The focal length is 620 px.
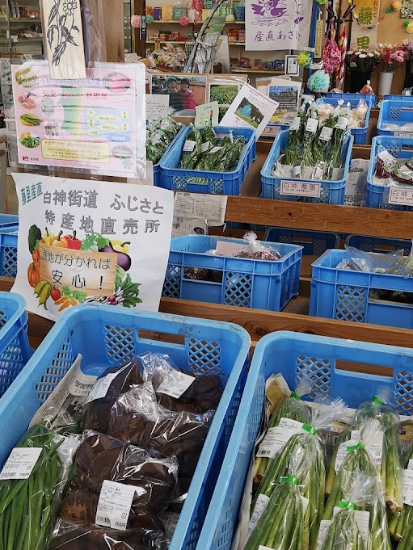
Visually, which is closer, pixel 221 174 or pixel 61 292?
pixel 61 292

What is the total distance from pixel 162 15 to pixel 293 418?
10.7 metres

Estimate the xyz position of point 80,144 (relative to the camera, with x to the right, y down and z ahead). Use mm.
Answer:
(-344, -357, 1657)

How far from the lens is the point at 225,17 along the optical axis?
19.1 ft

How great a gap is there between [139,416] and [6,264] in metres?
1.02

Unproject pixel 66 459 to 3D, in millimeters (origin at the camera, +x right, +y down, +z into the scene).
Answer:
(-259, 338, 1175)

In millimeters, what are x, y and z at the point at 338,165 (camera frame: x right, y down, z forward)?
(630, -527, 2937)

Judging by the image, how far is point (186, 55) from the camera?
7003 mm

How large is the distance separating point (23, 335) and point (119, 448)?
45cm

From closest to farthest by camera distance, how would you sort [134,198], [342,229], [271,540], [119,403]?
[271,540] → [119,403] → [134,198] → [342,229]

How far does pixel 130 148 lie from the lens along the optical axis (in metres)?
1.62

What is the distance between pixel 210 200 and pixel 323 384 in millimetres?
1502

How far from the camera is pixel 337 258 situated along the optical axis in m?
2.03

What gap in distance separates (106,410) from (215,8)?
3919mm

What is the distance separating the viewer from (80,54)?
5.09ft

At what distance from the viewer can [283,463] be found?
44.8 inches

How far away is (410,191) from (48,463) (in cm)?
196

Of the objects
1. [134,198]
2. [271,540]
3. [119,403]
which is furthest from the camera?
[134,198]

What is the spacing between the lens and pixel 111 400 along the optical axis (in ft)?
4.16

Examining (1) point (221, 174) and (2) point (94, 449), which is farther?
(1) point (221, 174)

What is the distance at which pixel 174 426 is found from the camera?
3.95ft

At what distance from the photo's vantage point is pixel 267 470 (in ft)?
3.79

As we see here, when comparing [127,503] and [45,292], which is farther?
[45,292]
